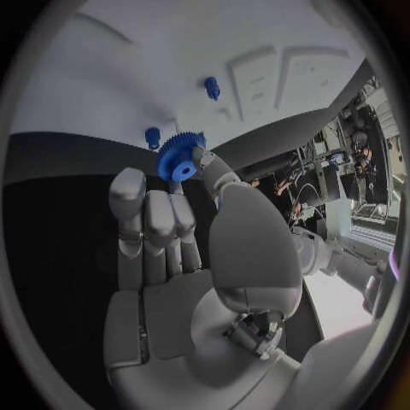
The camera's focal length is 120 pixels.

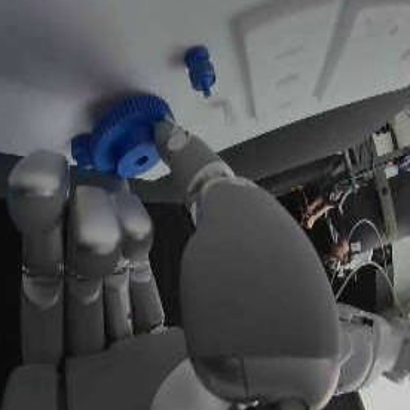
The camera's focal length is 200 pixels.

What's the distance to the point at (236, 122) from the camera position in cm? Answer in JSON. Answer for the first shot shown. {"result_cm": 18.5}
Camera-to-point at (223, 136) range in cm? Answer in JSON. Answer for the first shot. {"result_cm": 22.6}
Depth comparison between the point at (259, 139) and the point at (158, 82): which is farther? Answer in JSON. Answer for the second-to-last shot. {"result": "point at (259, 139)"}
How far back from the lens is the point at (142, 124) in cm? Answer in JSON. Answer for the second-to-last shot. {"result_cm": 12.7}
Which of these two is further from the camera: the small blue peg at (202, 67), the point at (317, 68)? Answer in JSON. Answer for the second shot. {"result": "point at (317, 68)"}
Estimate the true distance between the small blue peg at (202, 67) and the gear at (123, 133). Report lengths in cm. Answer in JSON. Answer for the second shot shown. {"result_cm": 5.8}
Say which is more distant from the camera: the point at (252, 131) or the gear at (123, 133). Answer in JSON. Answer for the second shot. {"result": "point at (252, 131)"}
